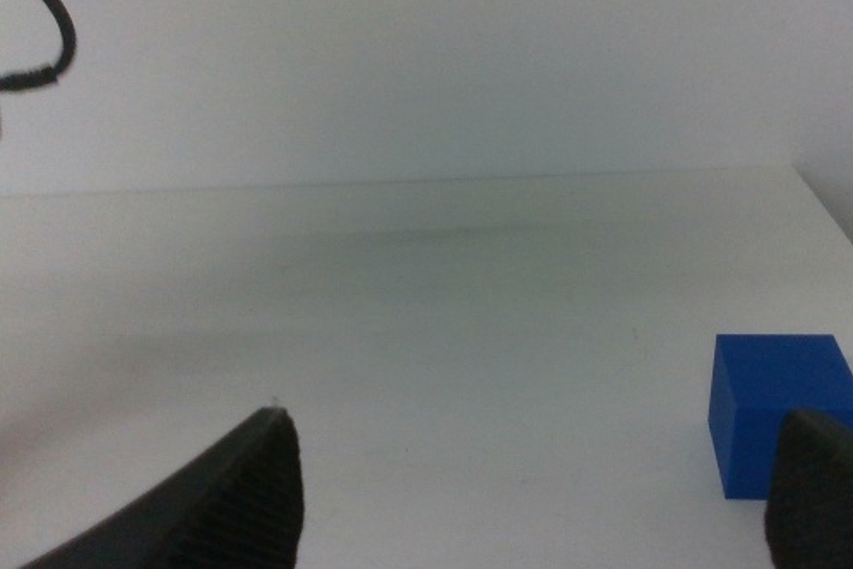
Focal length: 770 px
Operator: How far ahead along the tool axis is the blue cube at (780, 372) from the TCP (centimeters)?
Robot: 19.1
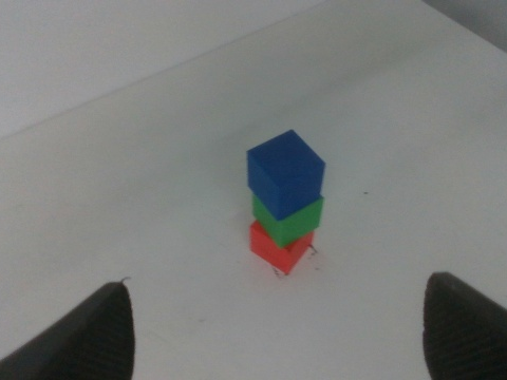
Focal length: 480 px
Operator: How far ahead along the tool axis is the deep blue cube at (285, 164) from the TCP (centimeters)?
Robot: 29.4
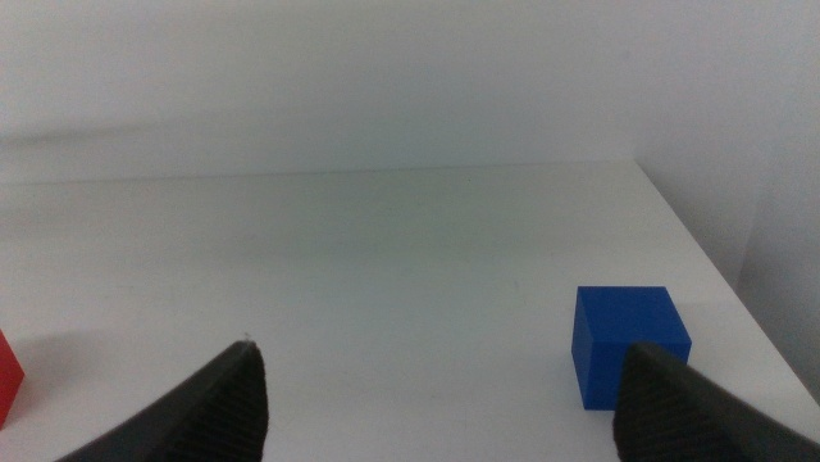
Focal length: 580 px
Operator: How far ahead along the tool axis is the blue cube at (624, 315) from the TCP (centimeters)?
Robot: 19.2
